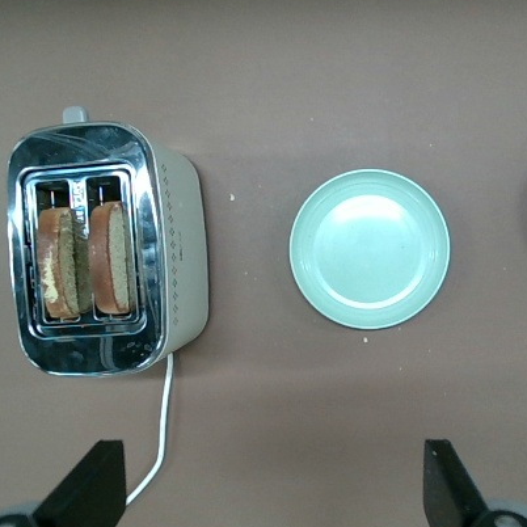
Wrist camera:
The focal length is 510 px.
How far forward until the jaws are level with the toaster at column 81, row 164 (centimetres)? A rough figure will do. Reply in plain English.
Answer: 33 centimeters or so.
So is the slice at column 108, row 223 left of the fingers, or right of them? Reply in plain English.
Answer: Easy: left.
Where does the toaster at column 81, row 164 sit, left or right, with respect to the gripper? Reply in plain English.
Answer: Looks like left.
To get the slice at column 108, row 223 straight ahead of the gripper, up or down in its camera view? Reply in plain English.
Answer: Up.
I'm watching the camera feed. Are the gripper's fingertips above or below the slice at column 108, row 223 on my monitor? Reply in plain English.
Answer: In the camera image, the gripper's fingertips are below the slice at column 108, row 223.
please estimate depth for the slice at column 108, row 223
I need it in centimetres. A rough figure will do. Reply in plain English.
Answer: 45 centimeters from the camera.
